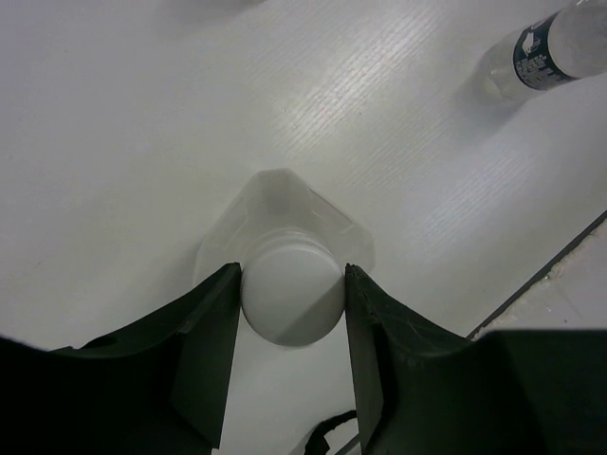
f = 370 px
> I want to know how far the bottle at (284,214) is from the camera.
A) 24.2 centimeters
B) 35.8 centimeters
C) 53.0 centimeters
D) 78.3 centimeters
B) 35.8 centimeters
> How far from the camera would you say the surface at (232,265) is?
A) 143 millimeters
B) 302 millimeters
A) 143 millimeters
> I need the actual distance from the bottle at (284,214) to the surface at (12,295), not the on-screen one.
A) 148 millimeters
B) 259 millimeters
B) 259 millimeters
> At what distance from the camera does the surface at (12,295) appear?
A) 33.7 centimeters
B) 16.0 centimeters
A) 33.7 centimeters
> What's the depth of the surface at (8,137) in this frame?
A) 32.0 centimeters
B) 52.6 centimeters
A) 32.0 centimeters
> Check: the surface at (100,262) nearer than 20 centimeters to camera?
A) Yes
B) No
B) No
